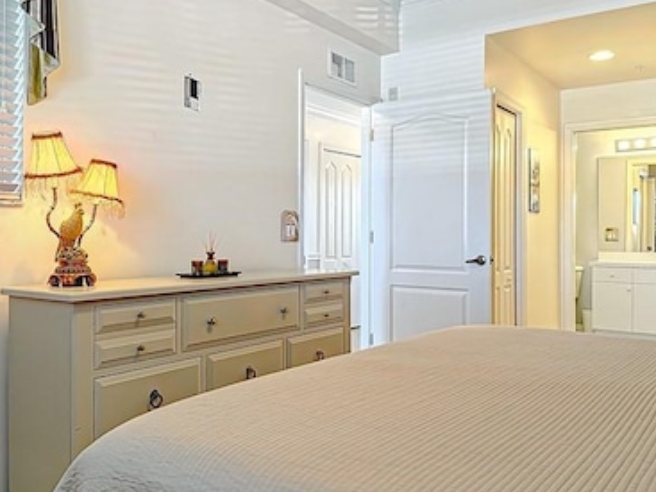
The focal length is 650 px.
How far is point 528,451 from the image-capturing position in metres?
1.05

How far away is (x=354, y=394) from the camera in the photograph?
4.53 feet

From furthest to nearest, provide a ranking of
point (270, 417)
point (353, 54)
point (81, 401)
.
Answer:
point (353, 54)
point (81, 401)
point (270, 417)

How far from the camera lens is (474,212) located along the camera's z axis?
15.1ft

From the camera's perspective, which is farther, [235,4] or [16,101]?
[235,4]

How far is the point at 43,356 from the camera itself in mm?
2249

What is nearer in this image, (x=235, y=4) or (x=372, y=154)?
(x=235, y=4)

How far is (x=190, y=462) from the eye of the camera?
1031mm

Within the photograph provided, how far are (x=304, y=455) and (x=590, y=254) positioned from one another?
6.32m

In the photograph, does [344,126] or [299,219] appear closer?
[299,219]

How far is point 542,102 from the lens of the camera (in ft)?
18.8

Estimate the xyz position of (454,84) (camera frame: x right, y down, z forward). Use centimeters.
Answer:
(90, -115, 463)

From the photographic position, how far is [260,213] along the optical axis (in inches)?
149

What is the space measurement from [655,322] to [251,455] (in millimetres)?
6223

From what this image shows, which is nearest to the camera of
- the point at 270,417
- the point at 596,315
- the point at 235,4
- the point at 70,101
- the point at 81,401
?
the point at 270,417

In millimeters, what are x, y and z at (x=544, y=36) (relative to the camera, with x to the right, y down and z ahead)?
(1506, -1463, 4536)

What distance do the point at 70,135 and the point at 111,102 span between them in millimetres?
273

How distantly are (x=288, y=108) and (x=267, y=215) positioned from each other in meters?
0.70

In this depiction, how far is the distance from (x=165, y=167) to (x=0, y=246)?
3.01 ft

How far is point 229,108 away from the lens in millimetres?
3542

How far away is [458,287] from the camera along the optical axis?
4671 millimetres

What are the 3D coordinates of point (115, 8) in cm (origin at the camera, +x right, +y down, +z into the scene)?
(-97, -108, 288)

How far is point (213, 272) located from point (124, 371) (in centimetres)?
76
